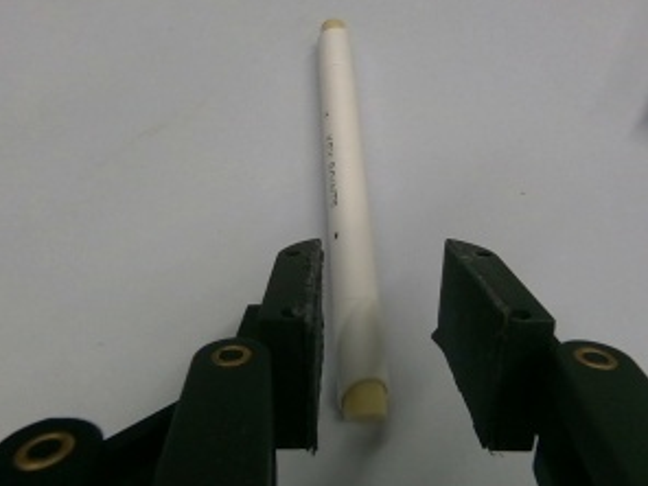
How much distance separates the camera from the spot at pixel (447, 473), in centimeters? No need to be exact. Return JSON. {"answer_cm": 11}
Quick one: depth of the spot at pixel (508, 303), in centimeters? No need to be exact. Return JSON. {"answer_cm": 7}
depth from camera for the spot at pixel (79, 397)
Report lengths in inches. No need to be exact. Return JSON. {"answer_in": 5}
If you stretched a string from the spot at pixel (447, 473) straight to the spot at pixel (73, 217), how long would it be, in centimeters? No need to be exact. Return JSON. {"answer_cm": 14}
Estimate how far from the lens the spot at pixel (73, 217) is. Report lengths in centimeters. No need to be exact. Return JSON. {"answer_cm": 16}
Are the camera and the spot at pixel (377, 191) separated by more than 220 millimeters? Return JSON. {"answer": false}
